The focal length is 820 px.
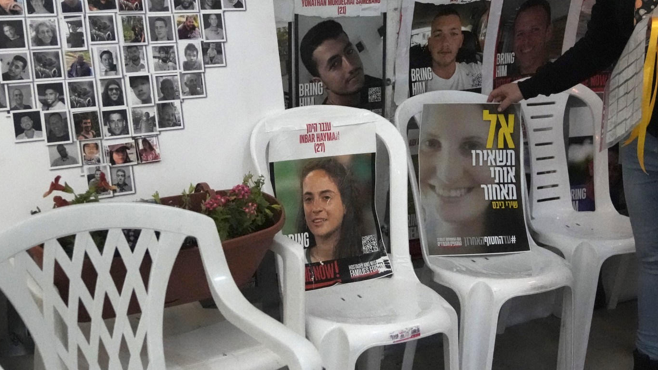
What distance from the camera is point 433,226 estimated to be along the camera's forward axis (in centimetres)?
263

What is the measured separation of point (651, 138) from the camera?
2181 millimetres

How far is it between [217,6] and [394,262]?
35.7 inches

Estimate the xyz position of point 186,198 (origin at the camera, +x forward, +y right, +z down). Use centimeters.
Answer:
(205, -35, 3)

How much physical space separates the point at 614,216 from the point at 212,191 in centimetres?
161

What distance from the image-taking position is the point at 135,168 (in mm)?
2150

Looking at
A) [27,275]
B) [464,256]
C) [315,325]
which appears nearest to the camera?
[27,275]

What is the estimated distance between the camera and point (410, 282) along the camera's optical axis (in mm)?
2416

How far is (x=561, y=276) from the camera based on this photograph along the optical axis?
2.47m

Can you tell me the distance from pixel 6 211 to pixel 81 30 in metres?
0.48

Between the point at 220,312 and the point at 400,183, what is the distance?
0.70 meters

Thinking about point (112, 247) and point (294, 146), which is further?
point (294, 146)

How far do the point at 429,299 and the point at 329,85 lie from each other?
0.80 meters

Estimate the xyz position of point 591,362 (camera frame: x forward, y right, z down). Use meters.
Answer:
(2.93, 0.94, 0.64)

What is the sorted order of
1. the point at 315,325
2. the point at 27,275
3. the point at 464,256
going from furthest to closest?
the point at 464,256
the point at 315,325
the point at 27,275

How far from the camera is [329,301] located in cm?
227

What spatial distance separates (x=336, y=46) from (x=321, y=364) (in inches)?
50.7

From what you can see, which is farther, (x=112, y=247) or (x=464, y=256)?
(x=464, y=256)

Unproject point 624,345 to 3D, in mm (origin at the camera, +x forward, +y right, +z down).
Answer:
(3063, 1117, 606)

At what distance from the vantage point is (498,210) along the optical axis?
2.69 meters

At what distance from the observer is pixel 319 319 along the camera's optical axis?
2.12m

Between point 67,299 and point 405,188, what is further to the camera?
point 405,188

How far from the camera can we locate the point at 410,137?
2.83 metres
